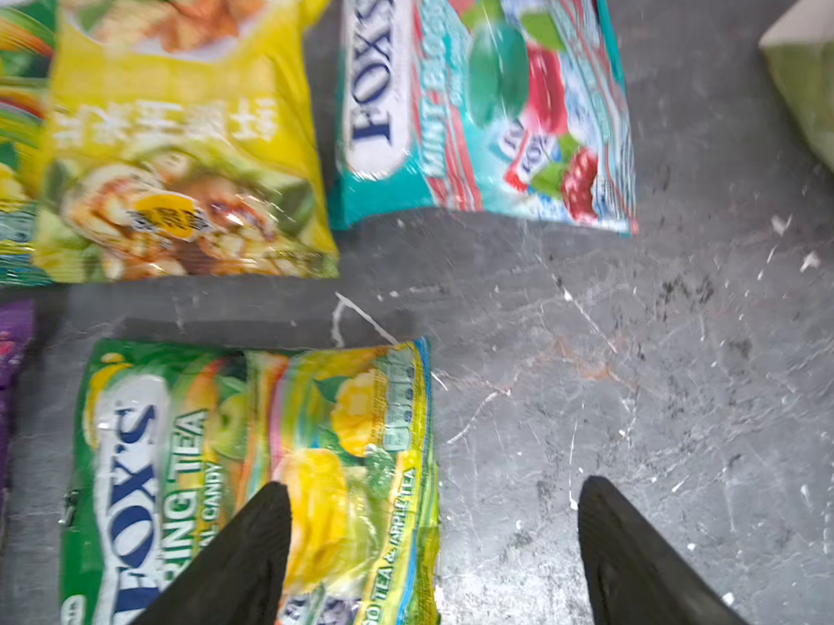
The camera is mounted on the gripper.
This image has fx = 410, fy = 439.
> Which direction, right or left in the image, do you nudge the glossy teal packet seen at (482, 104) to move it farther from the plain yellow packet seen at (184, 123)?
Right.
> Is the x-value of the green-and-yellow packet seen at (318, 452) larger than that of the plain yellow packet seen at (184, 123) in the image?
Yes.
> Cutting a strip off one side of this photo to lose the green-and-yellow packet seen at (318, 452) but keep the glossy teal packet seen at (482, 104), which side should I cut, left or right?
Left.
